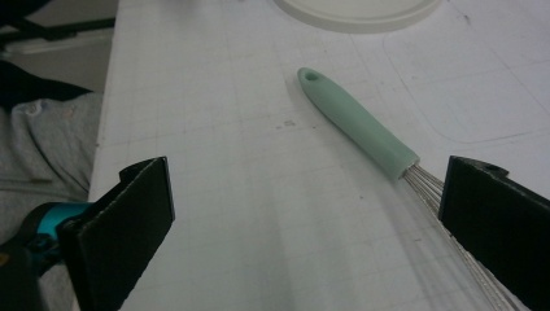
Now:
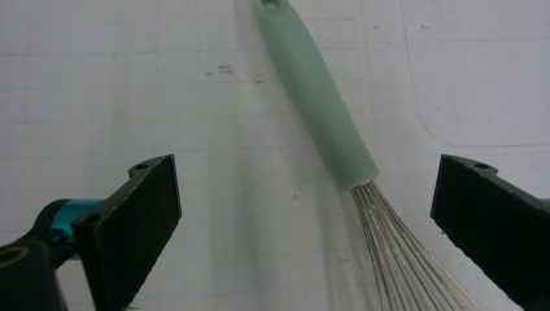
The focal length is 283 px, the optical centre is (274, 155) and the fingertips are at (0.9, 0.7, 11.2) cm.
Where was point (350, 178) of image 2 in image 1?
[399, 164]
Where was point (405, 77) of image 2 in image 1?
[413, 107]
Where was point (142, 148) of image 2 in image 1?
[240, 181]
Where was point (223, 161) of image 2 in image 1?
[301, 180]
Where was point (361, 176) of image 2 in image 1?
[407, 161]
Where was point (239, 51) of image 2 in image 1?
[295, 111]
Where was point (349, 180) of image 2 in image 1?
[399, 167]
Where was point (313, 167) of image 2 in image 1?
[369, 174]
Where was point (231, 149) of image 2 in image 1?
[305, 172]
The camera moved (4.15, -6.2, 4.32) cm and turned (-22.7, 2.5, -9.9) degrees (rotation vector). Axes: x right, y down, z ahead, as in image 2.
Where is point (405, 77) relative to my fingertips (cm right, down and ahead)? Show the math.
Same point in image 1: (413, 107)
Lens distortion: small
Without the rotation = (413, 107) rotated by (22.7, -2.5, 9.9) degrees = (434, 8)
Shift in y = 8 - 77 = -69 px
Pixels from centre = 8 - 155 = -147 px
Depth = (focal length × move down - pixels from centre × move ahead) / shift = (283 × (-6.2) - (-147) × 4.32) / (-69) = (-1754.6 - (-635.04)) / (-69) = -1119.56 / (-69) = 16.2 cm
Right of the camera = (x - centre x) × depth / focal length = (405 - 274) × 16.2 / 283 = 7.5 cm
Down from the camera = (y - centre y) × depth / focal length = (77 - 155) × 16.2 / 283 = -4.5 cm
From the fingertips = (right, down, depth) - fingertips = (7.5, -4.5, 16.2) - (0.9, 0.7, 11.2) = (6.6, -5.2, 5.0) cm
Between the fingers? no
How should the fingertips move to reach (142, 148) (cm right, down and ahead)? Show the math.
Same point in image 1: (240, 181)
Lens distortion: small
Without the rotation = (240, 181) rotated by (22.7, -2.5, 9.9) degrees = (231, 58)
Shift in y = 58 - 148 = -90 px
Pixels from centre = 58 - 155 = -97 px
Depth = (focal length × move down - pixels from centre × move ahead) / shift = (283 × (-6.2) - (-97) × 4.32) / (-90) = (-1754.6 - (-419.04)) / (-90) = -1335.56 / (-90) = 14.8 cm
Right of the camera = (x - centre x) × depth / focal length = (142 - 274) × 14.8 / 283 = -6.9 cm
Down from the camera = (y - centre y) × depth / focal length = (148 - 155) × 14.8 / 283 = -0.4 cm
From the fingertips = (right, down, depth) - fingertips = (-6.9, -0.4, 14.8) - (0.9, 0.7, 11.2) = (-7.8, -1.1, 3.6) cm
Between the fingers? no
